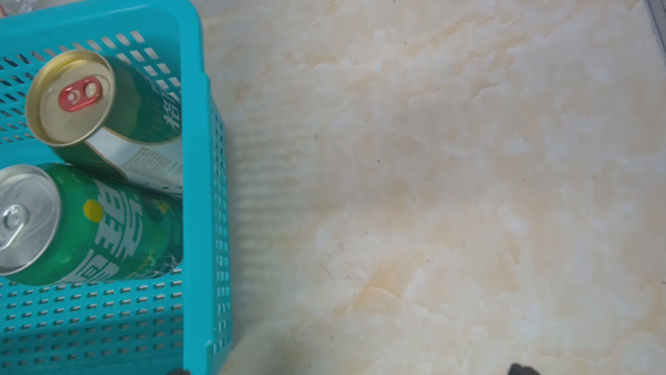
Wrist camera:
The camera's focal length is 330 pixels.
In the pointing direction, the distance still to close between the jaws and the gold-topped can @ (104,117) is 0.106 m.
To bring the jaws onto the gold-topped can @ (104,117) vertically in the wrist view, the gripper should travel 0.041 m up.
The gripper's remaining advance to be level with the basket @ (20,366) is 0.115 m.
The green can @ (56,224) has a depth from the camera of 0.163 m.
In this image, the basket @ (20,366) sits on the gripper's left.
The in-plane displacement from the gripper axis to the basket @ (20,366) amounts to 0.278 m to the left and 0.157 m down.
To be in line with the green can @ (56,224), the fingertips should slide 0.150 m to the left.
